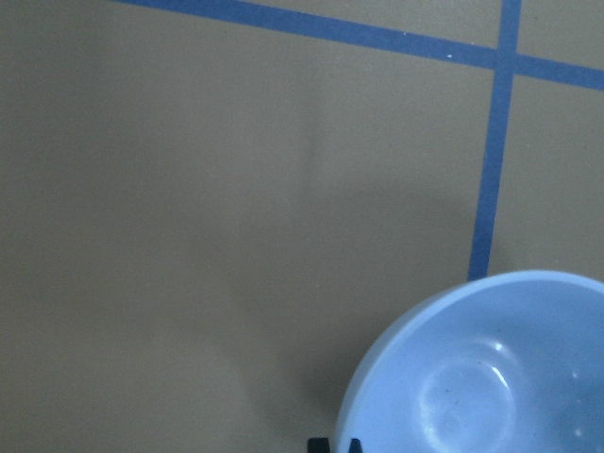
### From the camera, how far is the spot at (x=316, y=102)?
19.8 centimeters

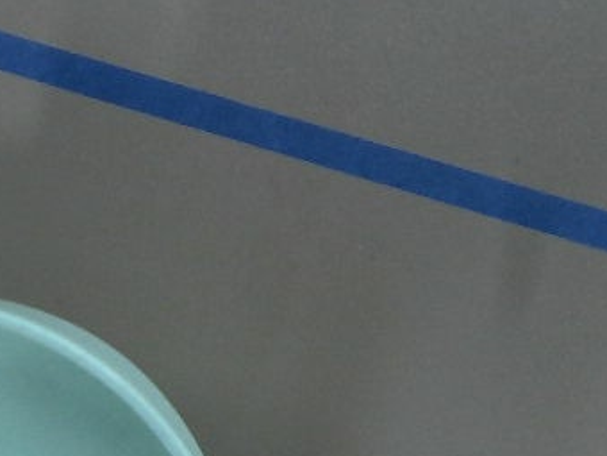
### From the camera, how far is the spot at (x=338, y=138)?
21.4 centimeters

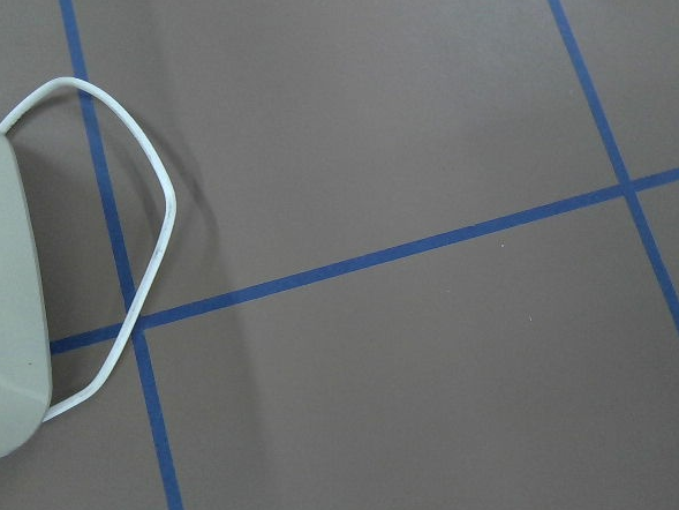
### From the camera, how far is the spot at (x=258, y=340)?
40.6 centimeters

